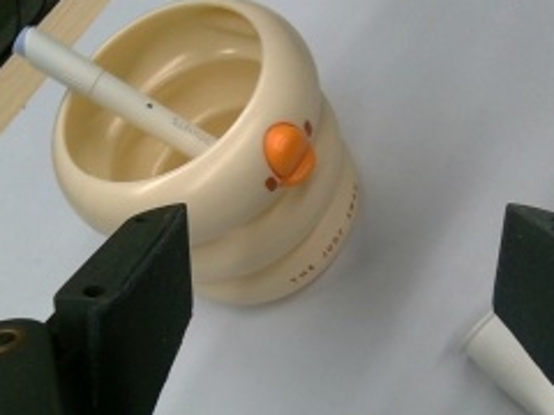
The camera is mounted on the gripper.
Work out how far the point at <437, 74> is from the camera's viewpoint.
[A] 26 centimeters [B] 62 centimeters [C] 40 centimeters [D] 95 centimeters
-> A
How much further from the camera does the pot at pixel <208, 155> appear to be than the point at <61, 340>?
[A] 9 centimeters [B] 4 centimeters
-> A
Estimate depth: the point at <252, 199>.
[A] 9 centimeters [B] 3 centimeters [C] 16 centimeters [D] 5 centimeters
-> C
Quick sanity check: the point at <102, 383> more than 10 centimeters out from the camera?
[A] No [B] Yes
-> A
